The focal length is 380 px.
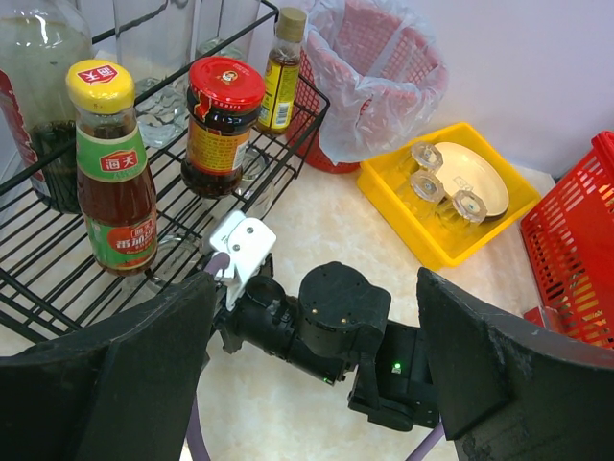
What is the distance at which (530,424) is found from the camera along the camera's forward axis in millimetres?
69

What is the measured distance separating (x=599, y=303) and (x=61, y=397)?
2.402 ft

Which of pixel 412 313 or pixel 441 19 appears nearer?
pixel 412 313

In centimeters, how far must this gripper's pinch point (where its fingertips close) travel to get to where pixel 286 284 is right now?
40.8

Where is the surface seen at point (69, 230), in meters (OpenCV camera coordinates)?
(-0.312, -0.001, 0.477)

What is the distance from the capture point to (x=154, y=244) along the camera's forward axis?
32.9 centimetres

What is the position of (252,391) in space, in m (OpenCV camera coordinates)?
(-0.072, 0.195, 0.455)

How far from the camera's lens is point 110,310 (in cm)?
44.7

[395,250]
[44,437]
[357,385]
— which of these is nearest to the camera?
[44,437]

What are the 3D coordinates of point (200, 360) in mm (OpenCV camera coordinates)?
(-39, 45, 130)

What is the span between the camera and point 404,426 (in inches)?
11.96

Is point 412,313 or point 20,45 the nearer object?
point 20,45

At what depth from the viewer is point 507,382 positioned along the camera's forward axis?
0.077 meters

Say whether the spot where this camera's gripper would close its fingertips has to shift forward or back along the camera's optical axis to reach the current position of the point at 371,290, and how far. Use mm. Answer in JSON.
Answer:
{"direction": "forward", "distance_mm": 134}

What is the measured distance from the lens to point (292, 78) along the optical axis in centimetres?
43.9

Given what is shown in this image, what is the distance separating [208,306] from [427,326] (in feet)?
0.263

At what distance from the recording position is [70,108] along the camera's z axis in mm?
262

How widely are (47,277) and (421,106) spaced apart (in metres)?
0.536

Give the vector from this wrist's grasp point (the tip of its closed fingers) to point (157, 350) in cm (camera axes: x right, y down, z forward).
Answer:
(-4.1, 1.1, -5.3)

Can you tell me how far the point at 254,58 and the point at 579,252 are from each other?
691 millimetres

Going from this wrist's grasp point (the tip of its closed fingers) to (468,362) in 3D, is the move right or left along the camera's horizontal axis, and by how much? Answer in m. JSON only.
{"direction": "right", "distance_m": 0.039}

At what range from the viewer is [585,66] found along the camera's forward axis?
766mm

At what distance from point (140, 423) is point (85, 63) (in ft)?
0.638

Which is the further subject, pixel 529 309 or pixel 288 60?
pixel 529 309

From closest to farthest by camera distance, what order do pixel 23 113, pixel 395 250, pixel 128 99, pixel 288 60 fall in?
pixel 128 99, pixel 23 113, pixel 288 60, pixel 395 250

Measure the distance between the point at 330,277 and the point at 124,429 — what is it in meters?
0.217

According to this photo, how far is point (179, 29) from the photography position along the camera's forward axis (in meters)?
0.341
